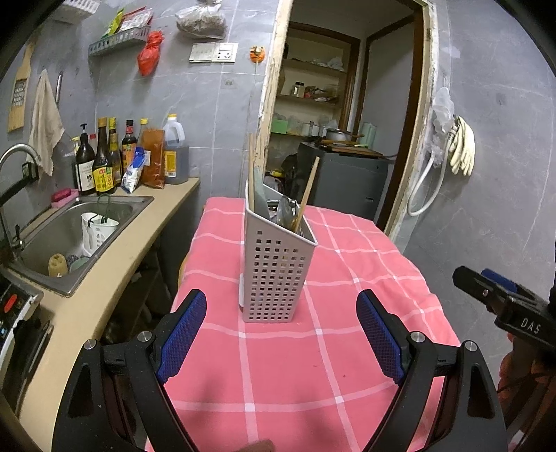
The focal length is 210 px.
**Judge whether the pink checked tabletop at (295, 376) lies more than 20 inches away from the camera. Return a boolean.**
false

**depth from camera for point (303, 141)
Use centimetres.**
about 191.1 centimetres

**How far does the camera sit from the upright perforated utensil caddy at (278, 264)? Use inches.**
about 8.6 inches

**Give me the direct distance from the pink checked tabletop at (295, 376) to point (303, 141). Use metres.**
about 2.019 metres

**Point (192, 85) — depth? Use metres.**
about 0.580 metres

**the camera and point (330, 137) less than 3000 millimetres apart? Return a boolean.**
true

